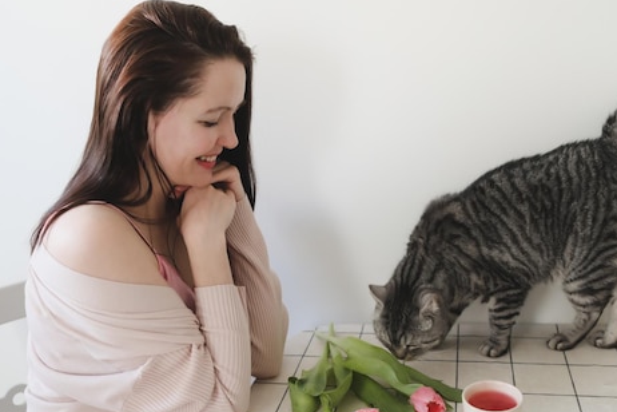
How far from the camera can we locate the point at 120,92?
1.01 m

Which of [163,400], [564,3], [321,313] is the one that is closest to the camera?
[163,400]

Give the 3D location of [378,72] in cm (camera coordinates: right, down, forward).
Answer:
(15, -28, 133)

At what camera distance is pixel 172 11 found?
105cm

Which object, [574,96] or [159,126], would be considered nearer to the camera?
[159,126]

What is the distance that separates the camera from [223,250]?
1116 millimetres

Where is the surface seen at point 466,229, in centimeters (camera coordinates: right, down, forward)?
(33, 5, 128)

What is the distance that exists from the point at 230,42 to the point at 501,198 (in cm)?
62

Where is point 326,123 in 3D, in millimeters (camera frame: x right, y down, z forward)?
(41, -182, 1394)

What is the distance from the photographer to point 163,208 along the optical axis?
1204mm

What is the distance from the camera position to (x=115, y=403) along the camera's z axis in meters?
1.00

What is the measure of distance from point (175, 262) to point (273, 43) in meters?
0.52

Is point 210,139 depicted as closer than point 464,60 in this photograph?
Yes

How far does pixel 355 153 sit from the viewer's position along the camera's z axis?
1391 mm

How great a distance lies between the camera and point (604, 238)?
122 centimetres

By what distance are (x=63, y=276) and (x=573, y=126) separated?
3.29ft

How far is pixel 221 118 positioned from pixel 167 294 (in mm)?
313

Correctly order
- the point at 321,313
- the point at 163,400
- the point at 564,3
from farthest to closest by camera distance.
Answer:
the point at 321,313, the point at 564,3, the point at 163,400

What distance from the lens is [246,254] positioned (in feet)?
4.09

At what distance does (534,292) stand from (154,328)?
832mm

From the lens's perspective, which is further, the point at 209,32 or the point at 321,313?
the point at 321,313

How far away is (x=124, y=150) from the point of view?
1.06m

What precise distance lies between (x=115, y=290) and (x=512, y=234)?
783mm
